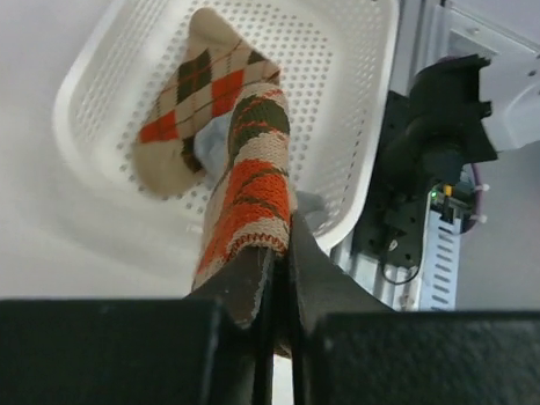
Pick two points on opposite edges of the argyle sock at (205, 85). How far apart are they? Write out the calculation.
Actual size ≈ 15.6 cm
Endpoints: (135, 169), (243, 40)
Size in the image = √((243 − 135)² + (169 − 40)²) = 168 px
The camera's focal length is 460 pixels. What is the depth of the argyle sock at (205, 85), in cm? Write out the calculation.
Depth = focal length × actual size ÷ size in the image = 460 × 15.6 ÷ 168 = 42.7 cm
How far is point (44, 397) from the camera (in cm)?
3.0
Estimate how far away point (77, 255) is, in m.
0.354
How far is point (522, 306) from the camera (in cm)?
47.1
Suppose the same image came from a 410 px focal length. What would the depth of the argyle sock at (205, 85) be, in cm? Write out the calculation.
Depth = focal length × actual size ÷ size in the image = 410 × 15.6 ÷ 168 = 38.1 cm
